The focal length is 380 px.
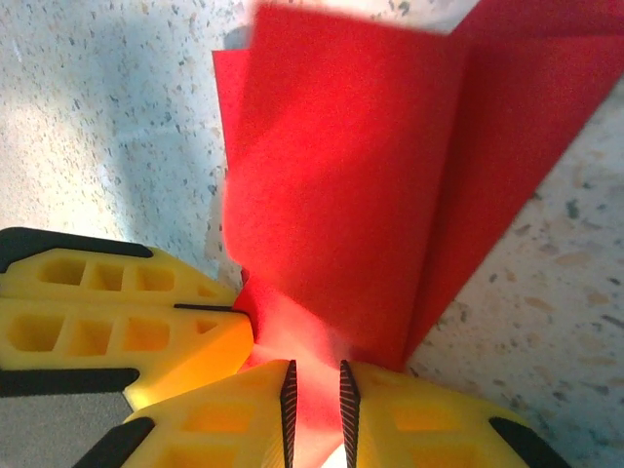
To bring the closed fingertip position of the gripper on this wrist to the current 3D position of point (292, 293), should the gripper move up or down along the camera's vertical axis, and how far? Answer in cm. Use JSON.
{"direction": "up", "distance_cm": 2.0}

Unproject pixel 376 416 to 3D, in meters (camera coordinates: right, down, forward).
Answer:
(0.011, 0.030, 0.064)

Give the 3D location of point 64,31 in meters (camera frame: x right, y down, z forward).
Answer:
(-0.096, -0.080, 0.145)

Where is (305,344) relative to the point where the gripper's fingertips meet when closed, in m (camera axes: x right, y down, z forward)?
(-0.003, -0.006, 0.008)

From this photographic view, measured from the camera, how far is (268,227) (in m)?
0.096

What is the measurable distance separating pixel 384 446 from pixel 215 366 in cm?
6.0

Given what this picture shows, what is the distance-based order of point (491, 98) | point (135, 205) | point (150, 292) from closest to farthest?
1. point (491, 98)
2. point (150, 292)
3. point (135, 205)

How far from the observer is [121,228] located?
0.573 ft

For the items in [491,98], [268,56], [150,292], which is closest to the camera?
[491,98]

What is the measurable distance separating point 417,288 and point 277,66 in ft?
0.171

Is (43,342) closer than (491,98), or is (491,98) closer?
(491,98)

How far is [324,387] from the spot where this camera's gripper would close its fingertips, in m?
0.011

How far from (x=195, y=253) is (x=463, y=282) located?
0.094 metres

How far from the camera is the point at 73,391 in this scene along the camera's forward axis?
77mm

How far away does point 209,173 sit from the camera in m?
0.109

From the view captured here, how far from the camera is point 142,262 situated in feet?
0.371

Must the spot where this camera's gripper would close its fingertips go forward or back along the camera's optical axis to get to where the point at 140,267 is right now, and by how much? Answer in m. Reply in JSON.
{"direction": "forward", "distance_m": 0.019}

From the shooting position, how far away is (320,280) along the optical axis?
0.088 metres

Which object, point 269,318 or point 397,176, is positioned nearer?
point 397,176

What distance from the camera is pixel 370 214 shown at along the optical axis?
74mm

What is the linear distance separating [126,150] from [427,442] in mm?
138

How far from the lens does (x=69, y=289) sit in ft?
0.319

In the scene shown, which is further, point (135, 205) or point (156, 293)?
point (135, 205)

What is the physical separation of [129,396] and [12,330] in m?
0.030

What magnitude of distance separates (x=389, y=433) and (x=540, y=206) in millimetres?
41

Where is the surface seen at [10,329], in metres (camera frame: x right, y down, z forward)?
(-0.067, 0.020, 0.083)

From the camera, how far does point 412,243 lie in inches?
2.73
